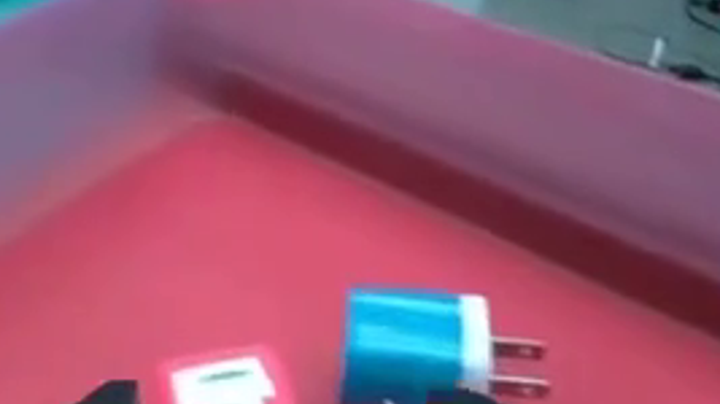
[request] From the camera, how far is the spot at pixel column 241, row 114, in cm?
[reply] 34.2 centimeters
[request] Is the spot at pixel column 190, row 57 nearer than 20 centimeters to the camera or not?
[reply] No
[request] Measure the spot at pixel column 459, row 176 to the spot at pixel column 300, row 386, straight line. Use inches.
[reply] 3.6 inches
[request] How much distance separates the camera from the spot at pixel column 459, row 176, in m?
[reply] 0.297 meters
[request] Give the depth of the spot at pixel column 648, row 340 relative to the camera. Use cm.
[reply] 26.9 centimeters
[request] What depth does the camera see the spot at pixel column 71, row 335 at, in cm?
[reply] 25.0 centimeters
